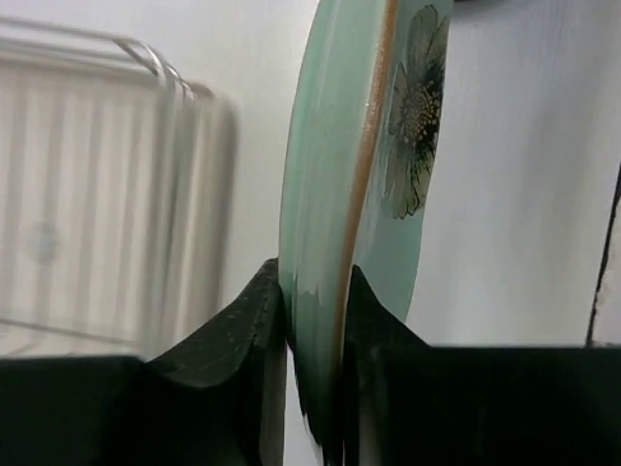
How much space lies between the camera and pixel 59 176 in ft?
1.383

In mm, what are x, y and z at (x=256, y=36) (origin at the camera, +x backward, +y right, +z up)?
(-393, -42, 156)

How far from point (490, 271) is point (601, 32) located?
0.200 m

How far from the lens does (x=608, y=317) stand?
1.267 ft

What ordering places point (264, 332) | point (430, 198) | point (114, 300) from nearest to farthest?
point (264, 332)
point (430, 198)
point (114, 300)

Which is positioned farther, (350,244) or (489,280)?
(489,280)

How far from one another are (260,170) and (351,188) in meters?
0.317

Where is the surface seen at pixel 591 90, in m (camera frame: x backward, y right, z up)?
(-0.363, 0.214, 0.109)

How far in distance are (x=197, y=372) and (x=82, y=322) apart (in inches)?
16.23

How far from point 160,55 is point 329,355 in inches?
14.47

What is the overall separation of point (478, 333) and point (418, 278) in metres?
0.068

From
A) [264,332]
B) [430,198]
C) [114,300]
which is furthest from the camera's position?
[114,300]

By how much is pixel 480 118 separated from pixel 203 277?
0.839ft

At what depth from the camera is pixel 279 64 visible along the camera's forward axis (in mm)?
394

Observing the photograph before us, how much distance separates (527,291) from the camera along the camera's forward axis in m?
0.395

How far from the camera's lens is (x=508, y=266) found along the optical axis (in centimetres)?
39.4

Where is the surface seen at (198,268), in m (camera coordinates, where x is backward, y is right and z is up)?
(-0.412, -0.090, -0.029)

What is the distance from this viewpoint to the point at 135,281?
0.425 m

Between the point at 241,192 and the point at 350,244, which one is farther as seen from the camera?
the point at 241,192

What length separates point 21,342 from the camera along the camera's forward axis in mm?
449

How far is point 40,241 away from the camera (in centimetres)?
43.3

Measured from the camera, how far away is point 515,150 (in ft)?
1.242

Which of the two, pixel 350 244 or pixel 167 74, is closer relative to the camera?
pixel 350 244
